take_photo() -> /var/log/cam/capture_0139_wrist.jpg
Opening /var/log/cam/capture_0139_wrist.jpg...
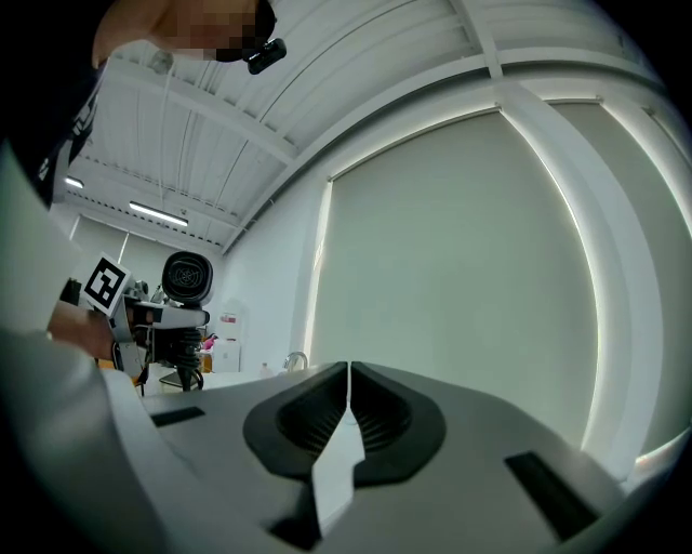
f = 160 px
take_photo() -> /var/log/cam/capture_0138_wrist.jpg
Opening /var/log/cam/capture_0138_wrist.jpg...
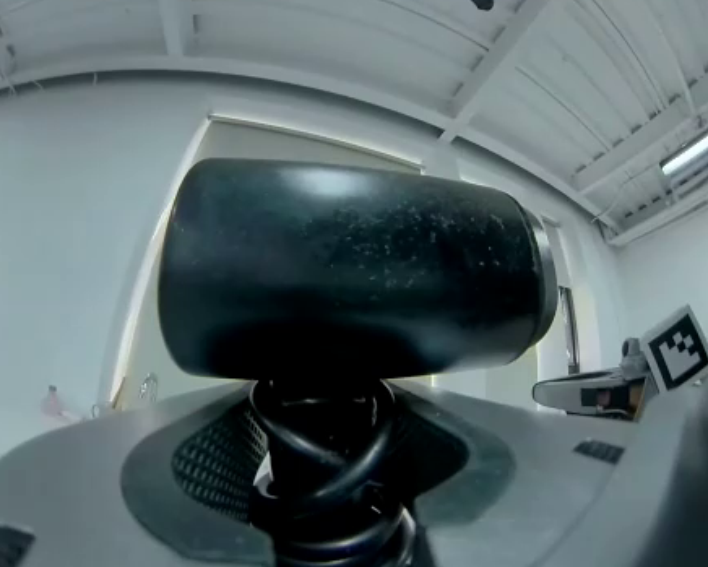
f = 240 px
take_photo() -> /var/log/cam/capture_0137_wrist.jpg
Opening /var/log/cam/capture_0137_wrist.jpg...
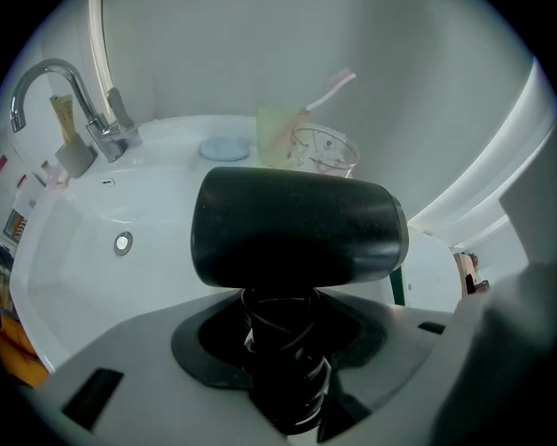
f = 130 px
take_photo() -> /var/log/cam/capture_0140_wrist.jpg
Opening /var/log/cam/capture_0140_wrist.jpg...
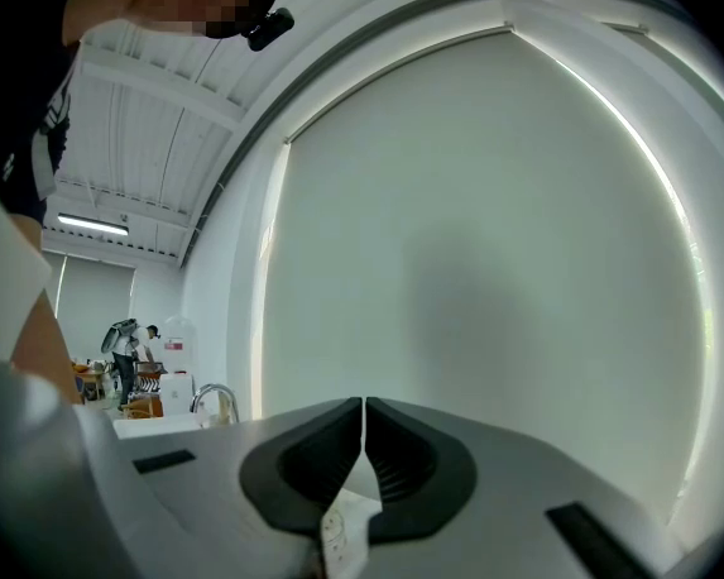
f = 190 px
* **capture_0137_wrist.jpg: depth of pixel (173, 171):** 0.8 feet
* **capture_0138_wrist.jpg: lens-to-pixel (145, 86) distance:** 3.3 feet
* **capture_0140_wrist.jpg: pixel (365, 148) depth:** 2.3 feet
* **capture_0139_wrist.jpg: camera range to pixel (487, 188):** 2.2 feet
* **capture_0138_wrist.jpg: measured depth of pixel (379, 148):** 5.6 feet
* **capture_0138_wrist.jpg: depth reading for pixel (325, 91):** 4.9 feet
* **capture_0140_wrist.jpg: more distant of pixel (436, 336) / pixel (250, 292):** pixel (250, 292)
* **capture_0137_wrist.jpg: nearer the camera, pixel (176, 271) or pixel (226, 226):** pixel (226, 226)
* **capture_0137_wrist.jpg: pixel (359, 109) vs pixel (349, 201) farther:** pixel (359, 109)
